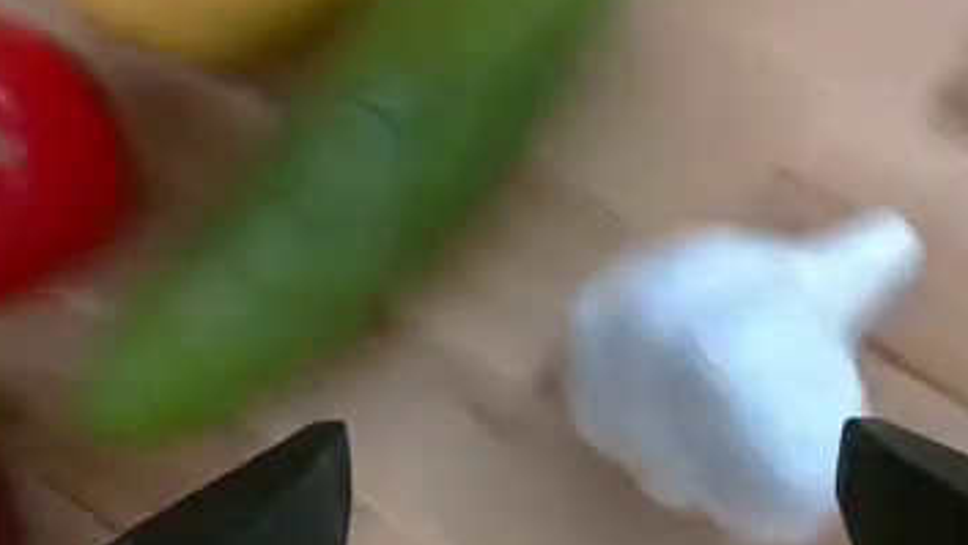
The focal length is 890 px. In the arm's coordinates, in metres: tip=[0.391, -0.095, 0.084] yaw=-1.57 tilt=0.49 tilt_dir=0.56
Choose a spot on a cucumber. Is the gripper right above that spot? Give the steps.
Cucumber: pixel (360, 124)
Going straight down, the gripper lands at: (667, 425)
Offset right in the image ≈ -0.061 m
Offset up in the image ≈ 0.058 m
Image right, in the arm's axes = (cos(yaw), sin(yaw)) = (cos(-1.57), sin(-1.57)) = (0.001, -1.000)
Image up, in the arm's axes = (-sin(yaw), cos(yaw)) = (1.000, 0.001)
Move = offset right * image right + offset up * image up = -0.061 * (0.001, -1.000) + 0.058 * (1.000, 0.001) = (0.058, 0.061) m
Goal = tip + move = (0.391, -0.095) + (0.058, 0.061) = (0.449, -0.034) m
Length of the move = sqrt(0.058^2 + 0.061^2) = 0.084 m
Lined up (within 0.02 m)? 0.084 >= 0.02, so no
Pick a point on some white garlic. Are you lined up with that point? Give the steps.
White garlic: pixel (730, 373)
Going straight down, the gripper lands at: (667, 425)
Offset right in the image ≈ 0.011 m
Offset up in the image ≈ 0.009 m
Image right, in the arm's axes = (cos(yaw), sin(yaw)) = (cos(-1.57), sin(-1.57)) = (0.001, -1.000)
Image up, in the arm's axes = (-sin(yaw), cos(yaw)) = (1.000, 0.001)
Move = offset right * image right + offset up * image up = 0.011 * (0.001, -1.000) + 0.009 * (1.000, 0.001) = (0.009, -0.011) m
Goal = tip + move = (0.391, -0.095) + (0.009, -0.011) = (0.400, -0.106) m
Length of the move = sqrt(0.009^2 + (-0.011)^2) = 0.014 m
Lined up (within 0.02 m)? 0.014 < 0.02, so yes
